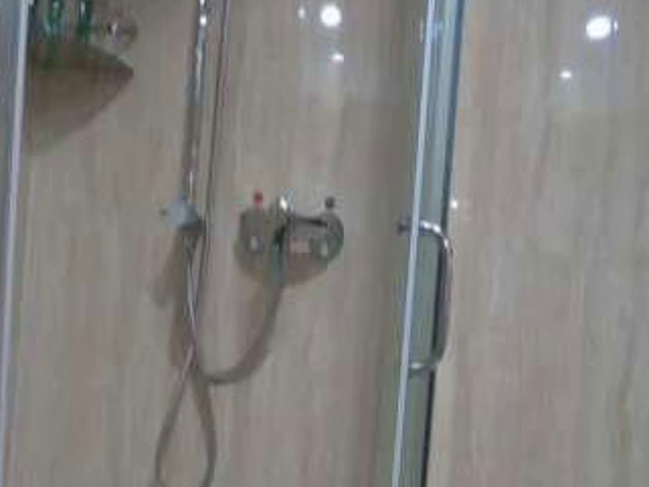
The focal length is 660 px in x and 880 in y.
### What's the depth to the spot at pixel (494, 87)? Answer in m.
roughly 1.286m

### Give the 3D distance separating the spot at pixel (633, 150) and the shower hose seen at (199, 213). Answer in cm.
roughly 81.0cm

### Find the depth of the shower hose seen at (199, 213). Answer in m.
roughly 1.296m

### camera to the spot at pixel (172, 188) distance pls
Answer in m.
roughly 1.306m

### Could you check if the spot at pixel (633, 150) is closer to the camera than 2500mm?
yep

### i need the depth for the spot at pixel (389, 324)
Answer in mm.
roughly 1248mm

